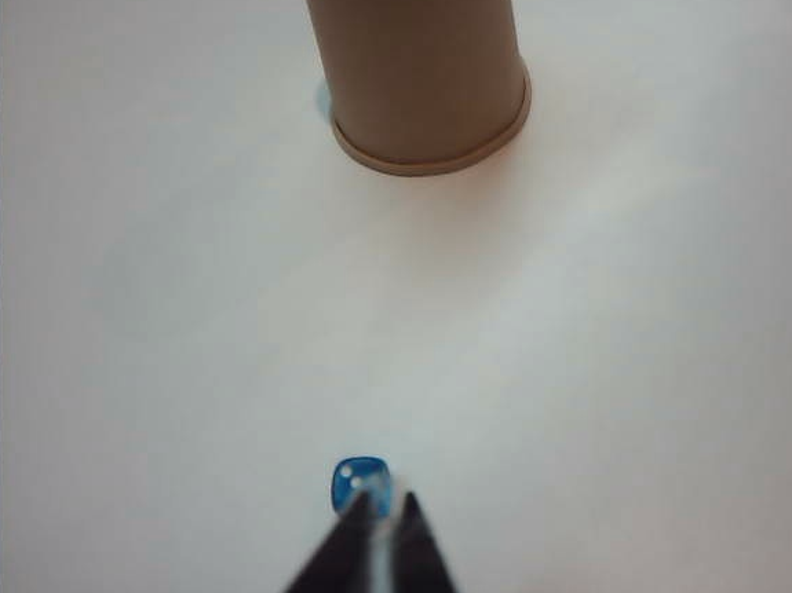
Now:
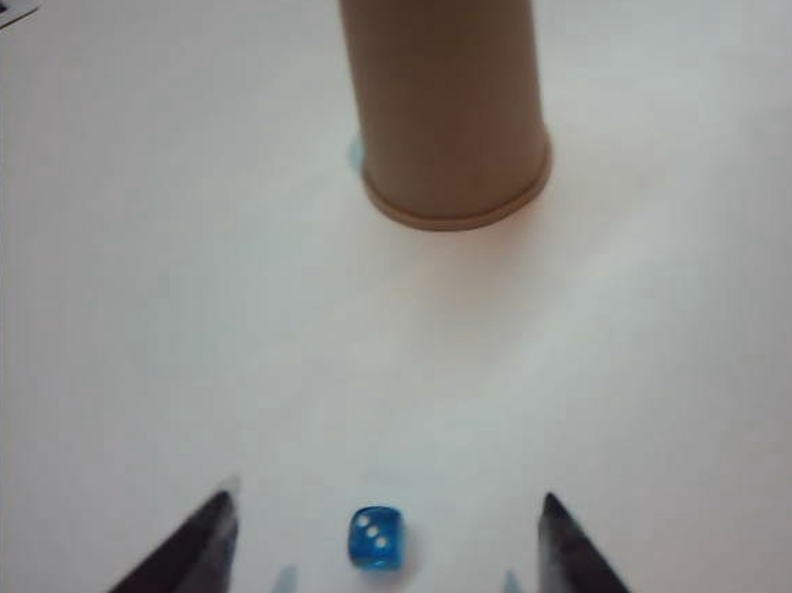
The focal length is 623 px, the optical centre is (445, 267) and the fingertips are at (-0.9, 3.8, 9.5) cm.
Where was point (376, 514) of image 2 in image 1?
[359, 464]
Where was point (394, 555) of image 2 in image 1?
[379, 503]
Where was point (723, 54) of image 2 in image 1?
out of view
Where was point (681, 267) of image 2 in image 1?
[667, 201]
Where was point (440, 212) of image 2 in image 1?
[415, 156]
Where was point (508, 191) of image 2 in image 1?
[486, 131]
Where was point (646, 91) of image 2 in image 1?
[628, 21]
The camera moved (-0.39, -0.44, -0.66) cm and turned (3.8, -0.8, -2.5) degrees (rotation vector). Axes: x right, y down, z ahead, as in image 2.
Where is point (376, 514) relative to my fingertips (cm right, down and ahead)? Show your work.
Match in image 1: (359, 464)
Lens distortion: small
With the camera's turn undone = (359, 464) rotated by (-3.8, 0.8, 2.5) degrees = (356, 506)
Disparity in x = 356 − 376 = -20 px
Pixels from centre = 356 − 445 = -89 px
Depth = (focal length × move right − pixels from centre × move ahead) ÷ disparity = (623 × (-0.39) − (-89) × (-0.66)) ÷ (-20) = (-242.97 − 58.74) ÷ (-20) = -301.71 ÷ (-20) = 15.1 cm
Right of the camera = (x − centre x) × depth ÷ focal length = (376 − 445) × 15.1 ÷ 623 = -1.7 cm
Down from the camera = (y − centre y) × depth ÷ focal length = (514 − 267) × 15.1 ÷ 623 = 6.0 cm
From the fingertips = (right, down, depth) − fingertips = (-1.7, 6.0, 15.1) − (-0.9, 3.8, 9.5) = (-0.8, 2.2, 5.6) cm
Between the fingers? no
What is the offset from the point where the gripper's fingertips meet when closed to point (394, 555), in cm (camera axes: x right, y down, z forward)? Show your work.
Match in image 1: (379, 503)
Lens distortion: small
With the camera's turn undone = (379, 503) rotated by (-3.8, 0.8, 2.5) degrees = (375, 548)
Disparity in x = 375 − 394 = -19 px
Pixels from centre = 375 − 445 = -70 px
Depth = (focal length × move right − pixels from centre × move ahead) ÷ disparity = (623 × (-0.39) − (-70) × (-0.66)) ÷ (-19) = (-242.97 − 46.2) ÷ (-19) = -289.17 ÷ (-19) = 15.2 cm
Right of the camera = (x − centre x) × depth ÷ focal length = (394 − 445) × 15.2 ÷ 623 = -1.2 cm
Down from the camera = (y − centre y) × depth ÷ focal length = (555 − 267) × 15.2 ÷ 623 = 7.0 cm
From the fingertips = (right, down, depth) − fingertips = (-1.2, 7.0, 15.2) − (-0.9, 3.8, 9.5) = (-0.3, 3.2, 5.7) cm
Between the fingers? no
